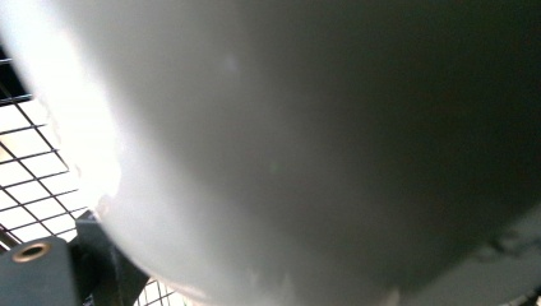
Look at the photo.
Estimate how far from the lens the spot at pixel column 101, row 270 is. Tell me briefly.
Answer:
From the lens, the spot at pixel column 101, row 270 is about 7.0 centimetres away.
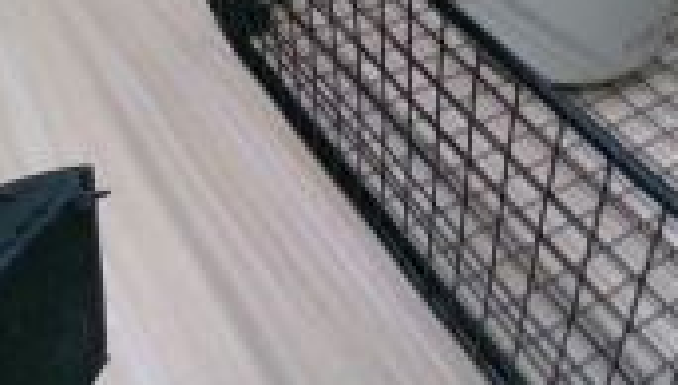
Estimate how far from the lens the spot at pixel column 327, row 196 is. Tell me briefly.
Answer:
From the lens, the spot at pixel column 327, row 196 is about 28.4 centimetres away.
